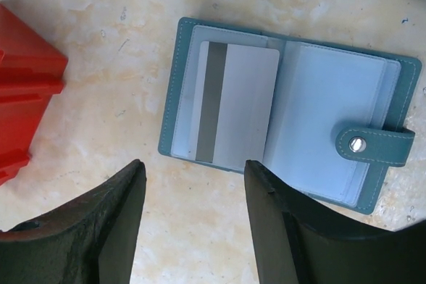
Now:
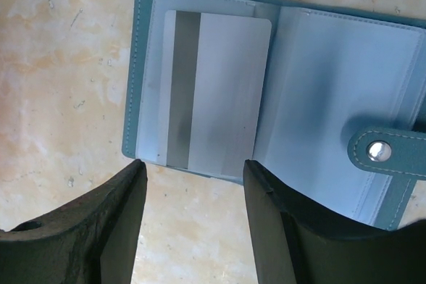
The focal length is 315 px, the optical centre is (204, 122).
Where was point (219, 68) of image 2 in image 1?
[240, 84]
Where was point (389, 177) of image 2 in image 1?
[367, 166]
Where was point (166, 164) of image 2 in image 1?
[196, 160]
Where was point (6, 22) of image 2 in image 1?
[62, 46]
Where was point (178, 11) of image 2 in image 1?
[210, 42]
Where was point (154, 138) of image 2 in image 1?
[187, 138]
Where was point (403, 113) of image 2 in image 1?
[374, 118]
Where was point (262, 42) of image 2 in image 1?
[272, 66]
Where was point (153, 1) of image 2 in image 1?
[192, 34]
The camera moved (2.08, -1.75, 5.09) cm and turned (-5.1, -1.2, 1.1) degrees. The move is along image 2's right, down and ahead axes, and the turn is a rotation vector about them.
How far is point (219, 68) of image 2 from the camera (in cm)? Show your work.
Match in image 1: (240, 84)
Lens distortion: small
Without the rotation = (240, 84) rotated by (5.1, 1.2, -1.1) degrees = (246, 54)
Parallax in x = 246 − 219 = 27 px
Pixels from centre = 246 − 204 = 42 px
Depth = (focal length × move right − pixels from centre × move ahead) ÷ parallax = (315 × 2.08 − 42 × 5.09) ÷ 27 = (655.2 − 213.78) ÷ 27 = 441.42 ÷ 27 = 16.3 cm
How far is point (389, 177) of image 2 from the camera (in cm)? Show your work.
Match in image 1: (367, 166)
Lens distortion: small
Without the rotation = (367, 166) rotated by (5.1, 1.2, -1.1) degrees = (375, 135)
Parallax in y = 135 − 177 = -42 px
Pixels from centre = 135 − 122 = 13 px
Depth = (focal length × move down − pixels from centre × move ahead) ÷ parallax = (315 × (-1.75) − 13 × 5.09) ÷ (-42) = (-551.25 − 66.17) ÷ (-42) = -617.42 ÷ (-42) = 14.7 cm
